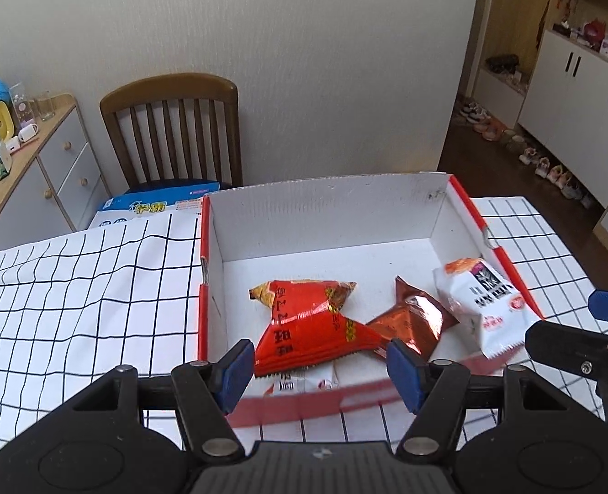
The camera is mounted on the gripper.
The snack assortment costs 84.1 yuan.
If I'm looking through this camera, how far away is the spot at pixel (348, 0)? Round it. 79 centimetres
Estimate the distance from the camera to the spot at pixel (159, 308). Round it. 36 centimetres
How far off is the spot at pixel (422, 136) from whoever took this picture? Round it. 119 centimetres
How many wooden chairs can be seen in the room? There is one wooden chair.
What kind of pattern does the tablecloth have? It has a grid of dark lines on a white background.
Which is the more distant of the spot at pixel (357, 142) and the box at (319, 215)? the spot at pixel (357, 142)
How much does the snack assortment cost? The snack assortment costs 84.1 yuan.
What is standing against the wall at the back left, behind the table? It is a brown wooden chair with a slatted back.
